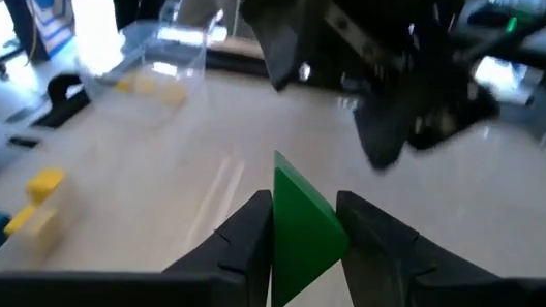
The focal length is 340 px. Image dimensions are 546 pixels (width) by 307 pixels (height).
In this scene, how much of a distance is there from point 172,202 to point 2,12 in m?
3.83

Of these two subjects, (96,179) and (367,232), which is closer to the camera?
(367,232)

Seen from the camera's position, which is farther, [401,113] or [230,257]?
[401,113]

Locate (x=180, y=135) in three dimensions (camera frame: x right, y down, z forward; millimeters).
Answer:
(-136, -26, 486)

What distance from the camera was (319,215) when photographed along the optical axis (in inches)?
3.53

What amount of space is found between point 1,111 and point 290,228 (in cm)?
247.4

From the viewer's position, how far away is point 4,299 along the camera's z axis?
0.04 metres

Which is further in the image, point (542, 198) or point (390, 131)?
point (542, 198)

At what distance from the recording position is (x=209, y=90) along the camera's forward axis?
0.60 metres

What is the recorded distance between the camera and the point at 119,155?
43.9 centimetres

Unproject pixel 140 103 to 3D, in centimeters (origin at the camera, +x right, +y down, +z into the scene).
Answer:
(-19.7, -7.3, 48.9)

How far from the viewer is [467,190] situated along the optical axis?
45.2 cm

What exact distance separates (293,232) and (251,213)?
14mm

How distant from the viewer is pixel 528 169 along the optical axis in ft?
1.64

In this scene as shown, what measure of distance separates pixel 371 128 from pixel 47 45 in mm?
2987

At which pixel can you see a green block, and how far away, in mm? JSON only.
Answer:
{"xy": [303, 218], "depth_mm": 91}

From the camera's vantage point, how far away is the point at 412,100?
0.16 metres

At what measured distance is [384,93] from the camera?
185 mm
